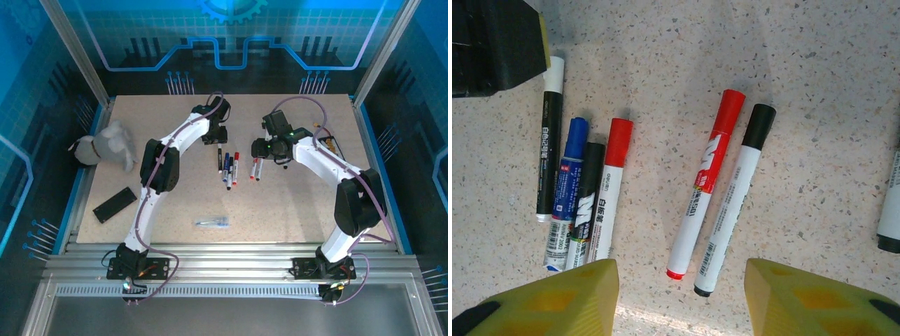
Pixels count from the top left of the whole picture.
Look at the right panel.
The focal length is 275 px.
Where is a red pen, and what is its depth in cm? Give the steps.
Pixel: (707, 182)
Edge pixels: (672, 278), (735, 91)
Span in the image = sqrt((735 - 672)^2 + (278 - 91)^2) = 197 px
Actual span: about 14.4 cm
Distance = focal length * actual span / span in the image = 275 * 14.4 / 197 = 20.1 cm
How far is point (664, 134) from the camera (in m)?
0.222
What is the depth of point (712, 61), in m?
0.213
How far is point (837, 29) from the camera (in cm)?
19.1
